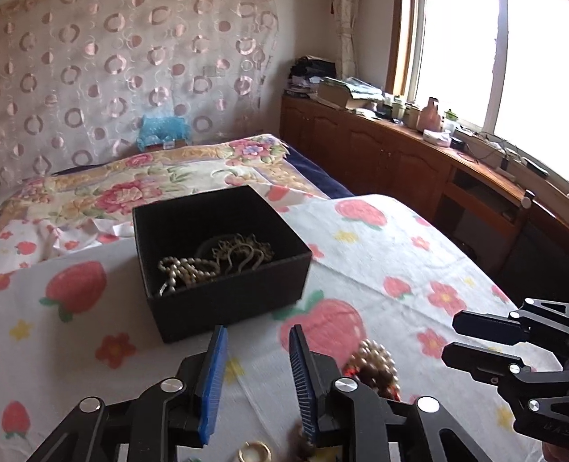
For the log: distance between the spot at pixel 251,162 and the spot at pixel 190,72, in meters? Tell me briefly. Straight line: 1.05 m.
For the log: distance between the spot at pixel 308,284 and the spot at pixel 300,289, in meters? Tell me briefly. Straight line: 0.03 m.
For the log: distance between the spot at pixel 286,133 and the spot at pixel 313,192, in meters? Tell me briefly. Straight line: 1.33 m.
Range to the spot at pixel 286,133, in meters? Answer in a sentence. The spot at pixel 286,133 sits about 2.21 m away.
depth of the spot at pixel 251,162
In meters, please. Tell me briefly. Roughly 1.27 m from the viewpoint.
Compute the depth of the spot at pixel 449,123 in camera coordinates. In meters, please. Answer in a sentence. The depth is 1.33 m.
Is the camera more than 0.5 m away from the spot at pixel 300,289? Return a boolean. False
